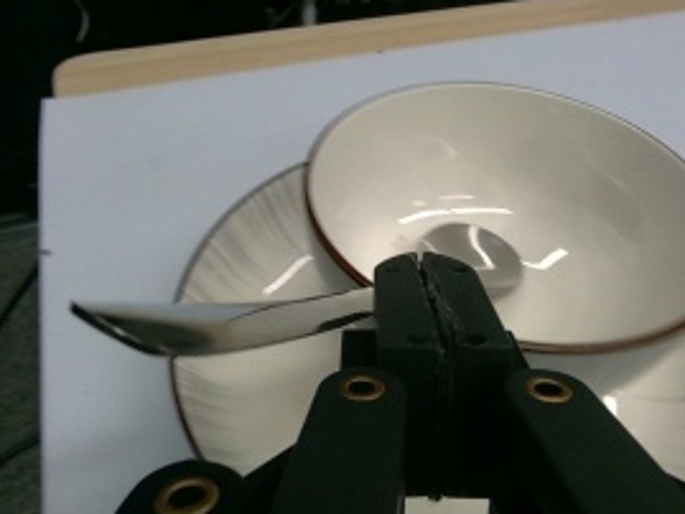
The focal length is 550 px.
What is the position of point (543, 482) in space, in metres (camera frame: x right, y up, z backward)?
(0.022, -0.025, -0.059)

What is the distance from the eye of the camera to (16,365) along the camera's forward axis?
39.67 inches

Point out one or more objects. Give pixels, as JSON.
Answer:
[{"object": "spoon", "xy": [342, 304]}]

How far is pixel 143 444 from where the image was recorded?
18.1 centimetres

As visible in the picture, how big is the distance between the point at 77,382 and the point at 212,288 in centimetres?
5.9

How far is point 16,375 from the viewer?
99.4 cm

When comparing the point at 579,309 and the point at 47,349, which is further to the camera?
the point at 47,349

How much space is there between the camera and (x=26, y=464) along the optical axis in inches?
34.90

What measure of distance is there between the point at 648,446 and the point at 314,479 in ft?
0.470

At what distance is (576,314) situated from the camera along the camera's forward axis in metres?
0.178

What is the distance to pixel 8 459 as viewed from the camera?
2.899 feet

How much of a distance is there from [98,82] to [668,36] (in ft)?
1.333

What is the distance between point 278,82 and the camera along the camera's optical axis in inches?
13.28

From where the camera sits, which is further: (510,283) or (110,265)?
(110,265)

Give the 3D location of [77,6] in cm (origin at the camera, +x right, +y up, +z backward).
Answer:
(-63.0, 60.0, -135.7)

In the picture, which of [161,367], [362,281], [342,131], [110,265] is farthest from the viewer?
[110,265]

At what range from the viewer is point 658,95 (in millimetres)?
339

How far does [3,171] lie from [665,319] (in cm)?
136.9
